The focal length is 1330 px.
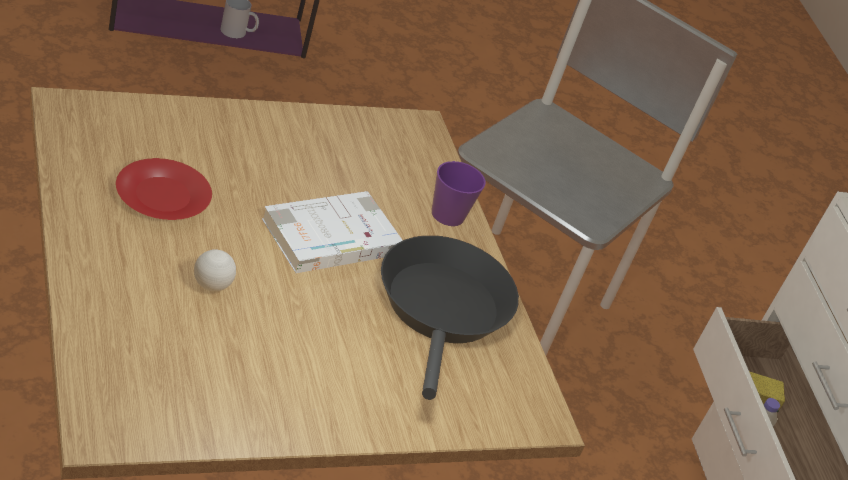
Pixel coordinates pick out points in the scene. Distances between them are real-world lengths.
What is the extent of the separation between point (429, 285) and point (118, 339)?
0.547 m

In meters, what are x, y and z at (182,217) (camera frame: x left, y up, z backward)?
(0.403, 0.038, -2.221)

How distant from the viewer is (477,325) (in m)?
2.229

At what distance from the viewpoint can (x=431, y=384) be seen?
1997mm

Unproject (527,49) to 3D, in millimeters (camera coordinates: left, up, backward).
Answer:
(-359, 662, -4625)

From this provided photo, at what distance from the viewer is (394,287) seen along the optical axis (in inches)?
88.43

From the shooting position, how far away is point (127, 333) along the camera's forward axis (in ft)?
6.612

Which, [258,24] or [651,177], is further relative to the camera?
[258,24]

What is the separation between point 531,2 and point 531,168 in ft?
5.809

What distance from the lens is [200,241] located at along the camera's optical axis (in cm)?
221.2

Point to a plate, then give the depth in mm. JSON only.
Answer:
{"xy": [163, 189], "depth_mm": 2281}

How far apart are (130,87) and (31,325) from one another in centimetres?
101.4

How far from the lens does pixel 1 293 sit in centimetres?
313.0

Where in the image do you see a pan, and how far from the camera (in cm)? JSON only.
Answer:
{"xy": [447, 294], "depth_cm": 226.8}

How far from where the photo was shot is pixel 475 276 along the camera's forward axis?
7.608ft

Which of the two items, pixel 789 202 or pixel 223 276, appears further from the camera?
pixel 789 202

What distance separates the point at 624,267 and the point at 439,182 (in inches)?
51.94

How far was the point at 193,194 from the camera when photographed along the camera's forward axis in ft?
7.505

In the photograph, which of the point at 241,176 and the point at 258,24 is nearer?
the point at 241,176
